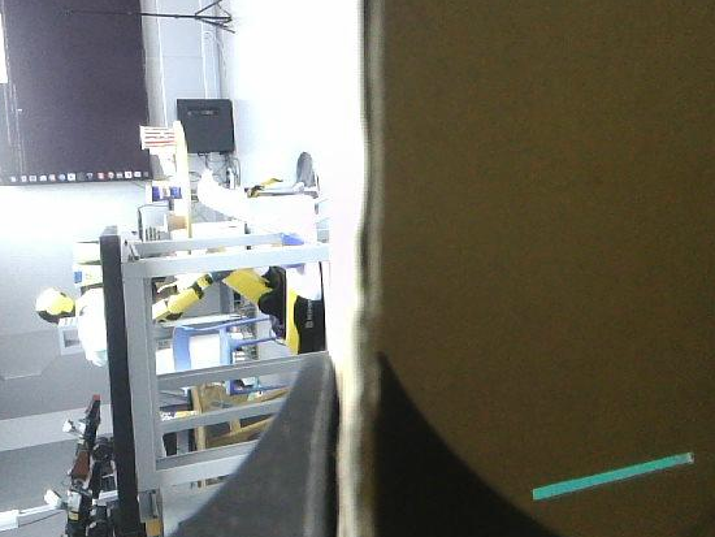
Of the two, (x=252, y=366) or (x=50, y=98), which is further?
(x=50, y=98)

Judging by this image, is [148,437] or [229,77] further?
[229,77]

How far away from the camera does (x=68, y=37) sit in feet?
15.87

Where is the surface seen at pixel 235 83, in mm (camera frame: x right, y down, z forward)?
(-970, -1477, 5045)

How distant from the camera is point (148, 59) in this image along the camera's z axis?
5.03 m

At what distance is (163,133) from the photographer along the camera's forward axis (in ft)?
11.14

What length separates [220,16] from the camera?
507.2 centimetres

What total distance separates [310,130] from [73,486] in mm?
2208

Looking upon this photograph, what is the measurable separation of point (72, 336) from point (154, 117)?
3.03m

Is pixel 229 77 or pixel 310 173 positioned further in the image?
pixel 229 77

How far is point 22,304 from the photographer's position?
5274 mm

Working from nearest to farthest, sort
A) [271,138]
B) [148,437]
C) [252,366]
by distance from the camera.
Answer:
1. [148,437]
2. [252,366]
3. [271,138]

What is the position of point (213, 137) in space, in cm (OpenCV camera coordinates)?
(-121.4, -111.2, 535.2)

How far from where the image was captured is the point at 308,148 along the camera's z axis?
3.56 metres

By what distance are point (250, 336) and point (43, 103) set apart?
7.943 ft

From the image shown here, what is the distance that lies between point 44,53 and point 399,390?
555.5 cm

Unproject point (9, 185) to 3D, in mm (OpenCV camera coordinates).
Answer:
(-2734, -656, 4994)

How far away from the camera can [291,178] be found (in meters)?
3.90

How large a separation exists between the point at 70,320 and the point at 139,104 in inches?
117.97

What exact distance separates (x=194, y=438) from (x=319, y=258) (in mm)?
1969

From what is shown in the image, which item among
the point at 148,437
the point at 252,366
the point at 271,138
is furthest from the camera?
the point at 271,138

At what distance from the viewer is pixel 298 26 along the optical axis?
355.1 centimetres

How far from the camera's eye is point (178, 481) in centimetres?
183.7
